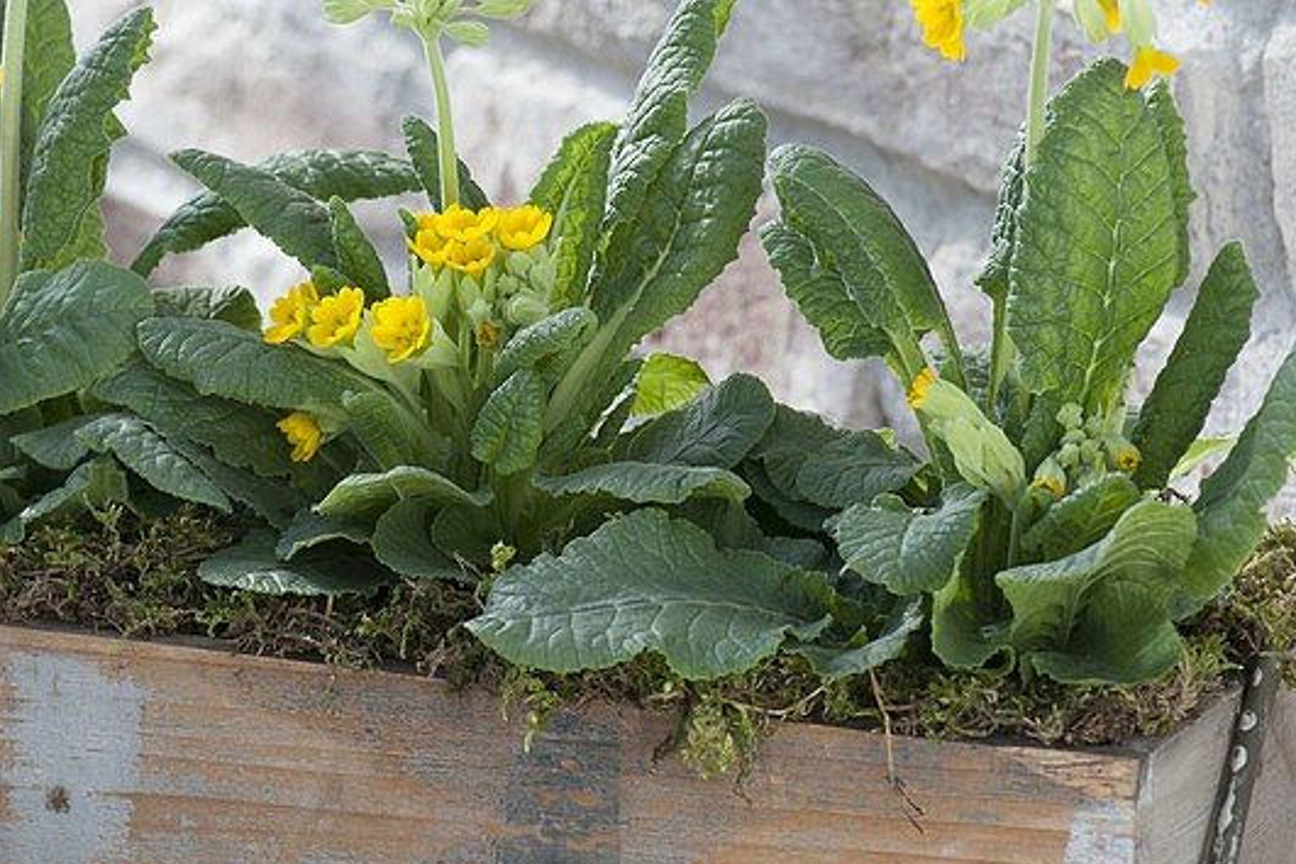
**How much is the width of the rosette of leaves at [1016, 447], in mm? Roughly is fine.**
around 171 mm

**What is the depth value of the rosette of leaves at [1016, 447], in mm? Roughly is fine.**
around 992 mm

